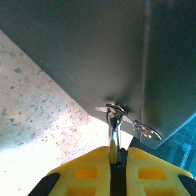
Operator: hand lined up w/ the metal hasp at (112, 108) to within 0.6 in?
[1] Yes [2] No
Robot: [2] No
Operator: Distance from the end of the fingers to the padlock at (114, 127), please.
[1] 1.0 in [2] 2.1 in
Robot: [1] 1.0 in
